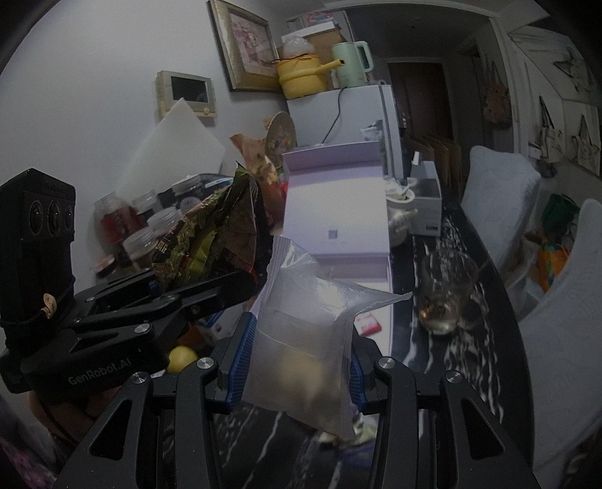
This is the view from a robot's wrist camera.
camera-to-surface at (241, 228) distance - 130 millimeters
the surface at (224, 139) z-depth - 721 millimeters
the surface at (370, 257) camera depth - 428 millimeters
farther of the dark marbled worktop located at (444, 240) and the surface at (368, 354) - the dark marbled worktop located at (444, 240)
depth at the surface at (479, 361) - 236 millimeters
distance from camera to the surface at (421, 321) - 327 millimeters
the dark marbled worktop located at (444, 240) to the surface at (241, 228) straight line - 554 millimeters
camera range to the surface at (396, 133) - 882 millimeters
